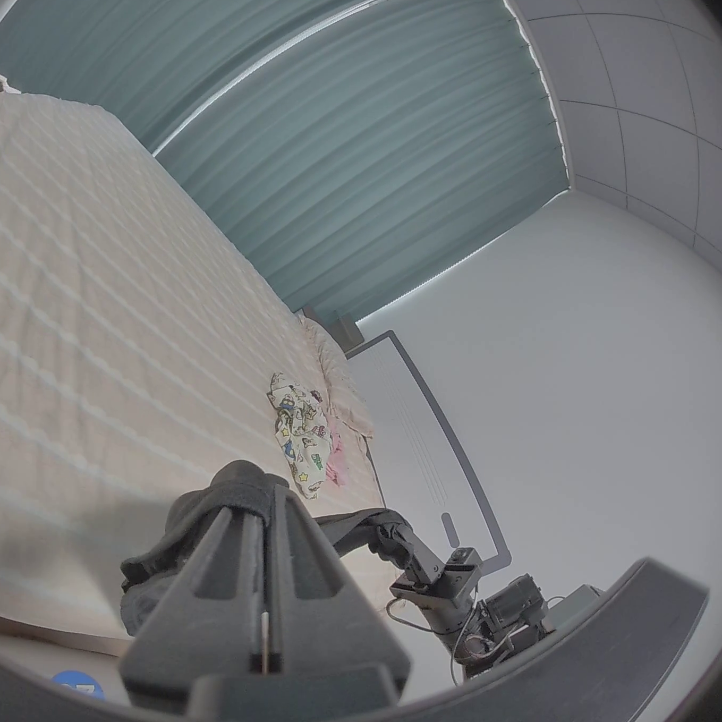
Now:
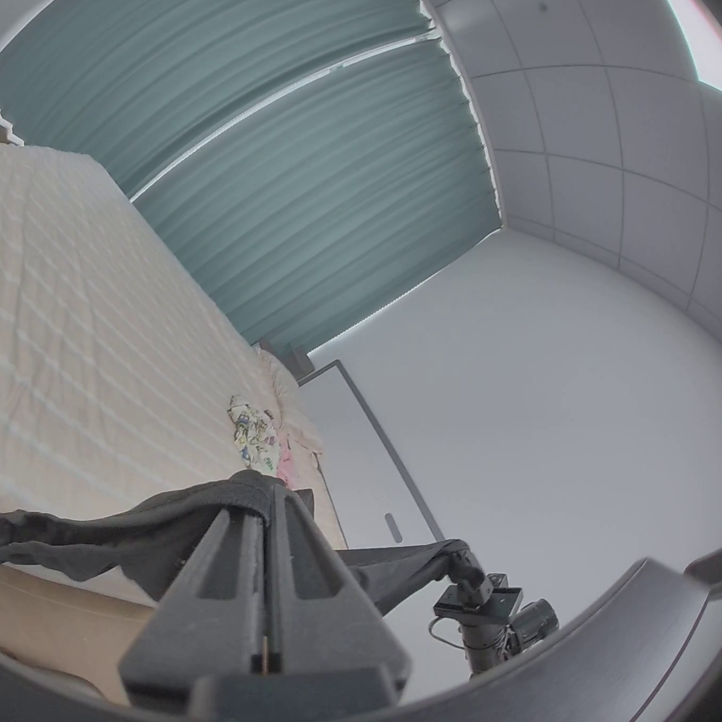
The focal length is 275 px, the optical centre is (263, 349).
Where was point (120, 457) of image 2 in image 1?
[109, 480]
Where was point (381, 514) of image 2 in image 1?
[437, 513]
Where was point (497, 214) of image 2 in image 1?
[564, 173]
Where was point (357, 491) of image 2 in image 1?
[410, 484]
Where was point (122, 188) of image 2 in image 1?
[141, 139]
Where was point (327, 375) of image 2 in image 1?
[379, 347]
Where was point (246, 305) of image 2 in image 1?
[287, 268]
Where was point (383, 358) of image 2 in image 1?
[442, 330]
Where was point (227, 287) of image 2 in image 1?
[265, 248]
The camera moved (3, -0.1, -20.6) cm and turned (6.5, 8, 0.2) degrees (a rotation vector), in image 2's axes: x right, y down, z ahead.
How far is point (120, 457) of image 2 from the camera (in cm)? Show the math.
In image 1: (109, 480)
Lens distortion: too large to triangulate
Estimated depth ≈ 45.9 cm
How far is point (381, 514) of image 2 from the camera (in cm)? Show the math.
In image 1: (437, 513)
Lens distortion: too large to triangulate
Estimated depth ≈ 116.1 cm
